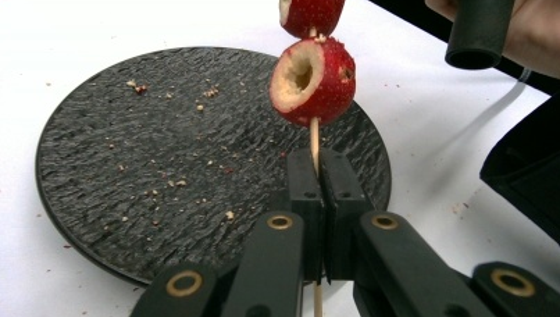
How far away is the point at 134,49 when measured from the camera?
0.275m

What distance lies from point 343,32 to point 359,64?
0.267 feet

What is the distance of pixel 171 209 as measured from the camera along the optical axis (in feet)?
0.522

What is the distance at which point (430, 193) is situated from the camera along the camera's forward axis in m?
0.219

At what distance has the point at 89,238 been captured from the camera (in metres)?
0.131

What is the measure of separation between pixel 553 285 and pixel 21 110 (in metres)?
0.359

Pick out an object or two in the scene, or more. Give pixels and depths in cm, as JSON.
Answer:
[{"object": "sharp plate", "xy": [128, 171], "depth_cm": 16.9}]

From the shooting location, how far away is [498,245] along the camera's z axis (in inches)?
7.78

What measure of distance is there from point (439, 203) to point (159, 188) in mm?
188

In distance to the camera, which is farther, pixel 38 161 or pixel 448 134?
pixel 448 134

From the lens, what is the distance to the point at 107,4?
0.324m

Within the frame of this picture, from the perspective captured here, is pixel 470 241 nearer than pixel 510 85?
Yes

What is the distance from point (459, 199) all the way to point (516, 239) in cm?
4.3

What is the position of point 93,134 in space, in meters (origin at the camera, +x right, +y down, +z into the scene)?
(-0.109, -0.014, 0.178)

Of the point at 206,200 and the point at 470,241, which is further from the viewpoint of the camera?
the point at 470,241

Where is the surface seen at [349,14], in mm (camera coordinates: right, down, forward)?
(103, -214, 444)

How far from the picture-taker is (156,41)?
29.2 cm

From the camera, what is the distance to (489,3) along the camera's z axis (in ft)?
0.441
